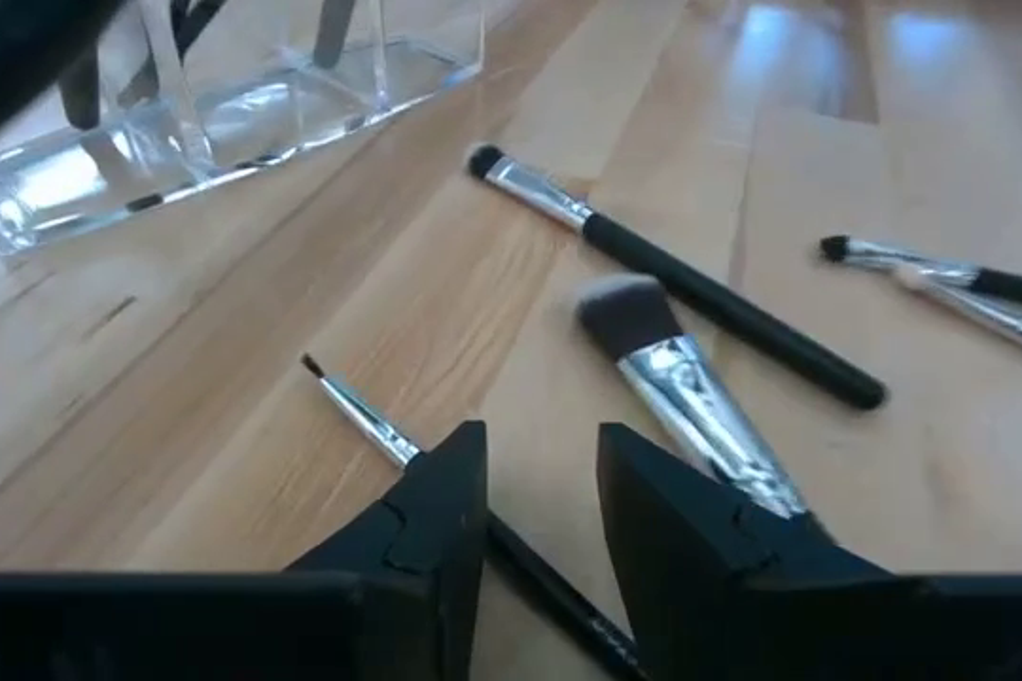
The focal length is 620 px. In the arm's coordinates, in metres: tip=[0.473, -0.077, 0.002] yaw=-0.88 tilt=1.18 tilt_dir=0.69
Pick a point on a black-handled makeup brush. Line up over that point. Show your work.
Black-handled makeup brush: pixel (706, 296)
Where the gripper would land: (544, 493)
Error right in the image ≈ 0.044 m
Error up in the image ≈ 0.052 m
Image right, in the arm's axes = (cos(yaw), sin(yaw)) = (cos(-0.88), sin(-0.88)) = (0.637, -0.771)
Image up, in the arm's axes = (-sin(yaw), cos(yaw)) = (0.771, 0.637)
Move = error right * image right + error up * image up = 0.044 * (0.637, -0.771) + 0.052 * (0.771, 0.637) = (0.068, -0.001) m
New position = tip + move = (0.473, -0.077) + (0.068, -0.001) = (0.541, -0.078) m
Distance to move = sqrt(0.068^2 + (-0.001)^2) = 0.068 m
Lined up before the move (within 0.02 m)? 0.068 >= 0.02, so no
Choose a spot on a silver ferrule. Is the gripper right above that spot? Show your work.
Silver ferrule: pixel (530, 186)
Where the gripper would land: (544, 493)
Error right in the image ≈ 0.003 m
Error up in the image ≈ 0.104 m
Image right, in the arm's axes = (cos(yaw), sin(yaw)) = (cos(-0.88), sin(-0.88)) = (0.637, -0.771)
Image up, in the arm's axes = (-sin(yaw), cos(yaw)) = (0.771, 0.637)
Move = error right * image right + error up * image up = 0.003 * (0.637, -0.771) + 0.104 * (0.771, 0.637) = (0.082, 0.064) m
New position = tip + move = (0.473, -0.077) + (0.082, 0.064) = (0.555, -0.013) m
Distance to move = sqrt(0.082^2 + 0.064^2) = 0.104 m
Lined up (within 0.02 m)? 0.104 >= 0.02, so no
